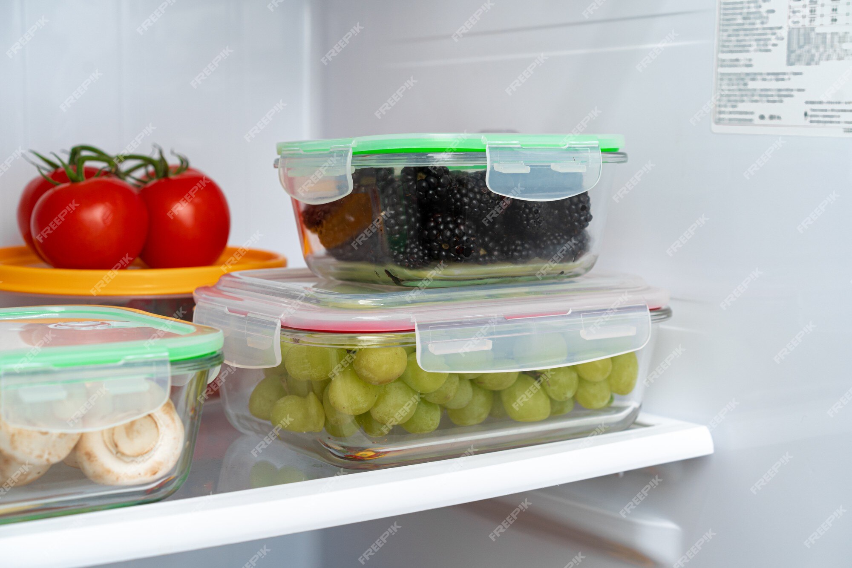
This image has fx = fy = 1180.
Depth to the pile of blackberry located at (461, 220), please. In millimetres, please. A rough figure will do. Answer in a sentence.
The pile of blackberry located at (461, 220) sits about 544 millimeters away.
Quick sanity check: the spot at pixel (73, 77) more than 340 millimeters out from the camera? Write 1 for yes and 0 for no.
1
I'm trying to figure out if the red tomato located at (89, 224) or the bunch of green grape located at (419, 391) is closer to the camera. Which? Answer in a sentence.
The bunch of green grape is in front.
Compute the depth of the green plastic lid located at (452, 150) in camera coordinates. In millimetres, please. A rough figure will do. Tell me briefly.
Somewhere near 541 millimeters.
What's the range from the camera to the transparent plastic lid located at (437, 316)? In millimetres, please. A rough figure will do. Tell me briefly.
About 537 millimeters from the camera.
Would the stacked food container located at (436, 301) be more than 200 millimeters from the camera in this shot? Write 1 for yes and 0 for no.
1
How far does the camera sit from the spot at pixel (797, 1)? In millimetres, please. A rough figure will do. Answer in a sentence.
It's about 561 millimeters away.
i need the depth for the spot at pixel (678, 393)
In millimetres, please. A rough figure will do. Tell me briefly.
Maybe 626 millimeters.
